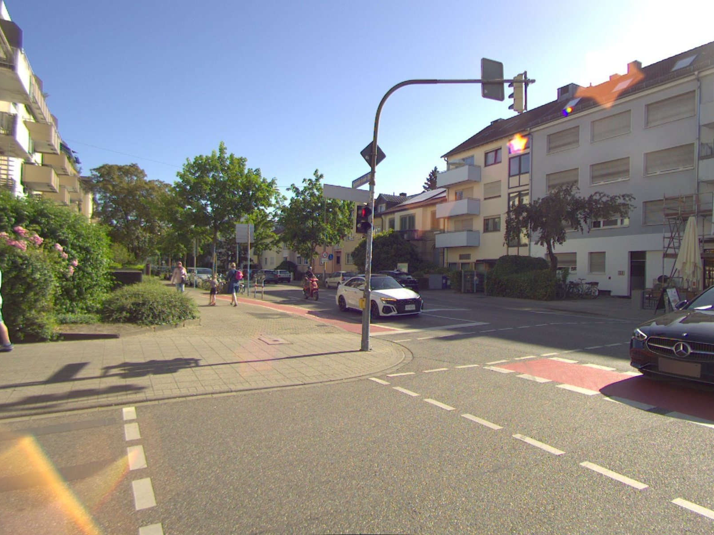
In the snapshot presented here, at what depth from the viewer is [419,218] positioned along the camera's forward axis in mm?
44718

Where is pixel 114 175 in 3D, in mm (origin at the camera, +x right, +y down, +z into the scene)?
(-32814, -12016, 60419)

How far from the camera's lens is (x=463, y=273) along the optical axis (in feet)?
96.6

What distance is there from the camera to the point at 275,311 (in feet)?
48.6

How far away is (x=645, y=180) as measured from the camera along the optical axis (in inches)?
1019

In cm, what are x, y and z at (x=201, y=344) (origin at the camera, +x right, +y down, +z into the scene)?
(-293, 141, 837)

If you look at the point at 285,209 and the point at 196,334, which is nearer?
the point at 196,334

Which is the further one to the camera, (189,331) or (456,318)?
(456,318)

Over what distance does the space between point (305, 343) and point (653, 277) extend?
23914 millimetres

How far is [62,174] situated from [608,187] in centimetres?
4934

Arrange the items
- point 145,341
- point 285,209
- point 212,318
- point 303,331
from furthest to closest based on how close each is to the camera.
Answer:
1. point 285,209
2. point 212,318
3. point 303,331
4. point 145,341

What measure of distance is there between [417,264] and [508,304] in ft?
66.5

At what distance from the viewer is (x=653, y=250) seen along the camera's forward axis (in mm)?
25652

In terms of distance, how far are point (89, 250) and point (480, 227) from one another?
3264cm

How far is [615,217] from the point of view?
27.7m

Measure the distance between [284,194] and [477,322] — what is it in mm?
34608

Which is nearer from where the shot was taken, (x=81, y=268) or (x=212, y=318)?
(x=81, y=268)

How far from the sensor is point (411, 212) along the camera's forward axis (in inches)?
1809

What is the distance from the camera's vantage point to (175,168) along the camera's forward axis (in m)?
29.0

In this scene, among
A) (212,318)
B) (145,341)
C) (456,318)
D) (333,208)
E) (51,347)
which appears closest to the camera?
(51,347)

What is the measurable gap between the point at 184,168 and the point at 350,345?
25.5 meters

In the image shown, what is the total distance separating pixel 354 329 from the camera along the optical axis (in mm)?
12017

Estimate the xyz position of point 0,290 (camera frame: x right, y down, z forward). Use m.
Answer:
(-5.92, 0.38, 7.41)
